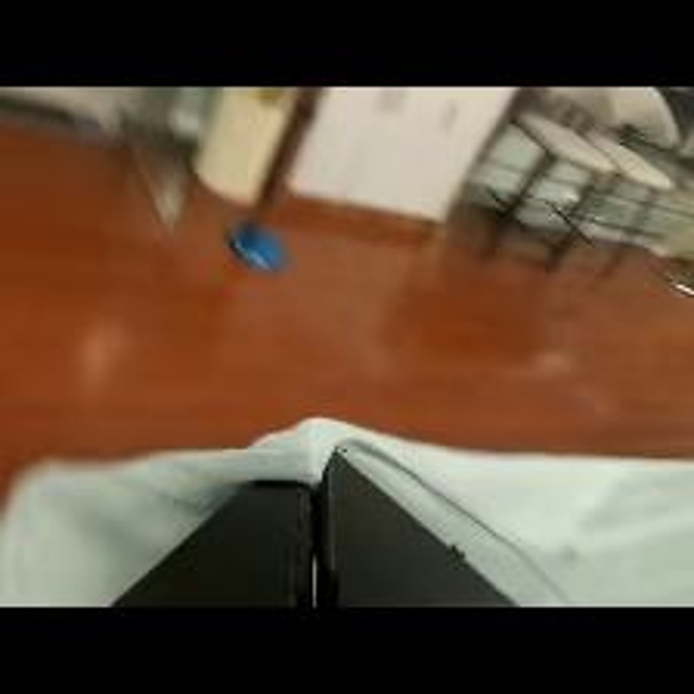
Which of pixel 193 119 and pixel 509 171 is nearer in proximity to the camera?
pixel 193 119

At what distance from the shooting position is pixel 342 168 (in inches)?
91.02

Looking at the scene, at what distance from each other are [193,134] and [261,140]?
20.4 cm

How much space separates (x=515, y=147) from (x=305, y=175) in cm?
89.5

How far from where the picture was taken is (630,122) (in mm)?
2850

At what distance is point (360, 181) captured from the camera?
2.38 m

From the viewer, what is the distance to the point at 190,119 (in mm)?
1998

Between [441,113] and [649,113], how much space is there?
3.348 ft

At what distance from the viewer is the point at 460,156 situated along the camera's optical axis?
2.52 m

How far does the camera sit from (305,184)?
7.502 feet

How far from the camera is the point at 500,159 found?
2708 mm

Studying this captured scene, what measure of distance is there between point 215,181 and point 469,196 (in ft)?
3.72

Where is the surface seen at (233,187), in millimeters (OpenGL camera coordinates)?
(-244, 468, -2028)

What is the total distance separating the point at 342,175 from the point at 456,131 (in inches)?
16.99

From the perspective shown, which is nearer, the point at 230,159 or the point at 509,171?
the point at 230,159

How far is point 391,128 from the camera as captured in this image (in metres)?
2.30

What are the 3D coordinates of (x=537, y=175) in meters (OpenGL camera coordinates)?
(0.799, 0.687, -2.777)

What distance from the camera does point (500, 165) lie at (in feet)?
8.96

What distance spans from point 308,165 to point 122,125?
0.57 metres

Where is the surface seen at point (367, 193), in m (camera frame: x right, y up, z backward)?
(0.142, 0.539, -2.426)
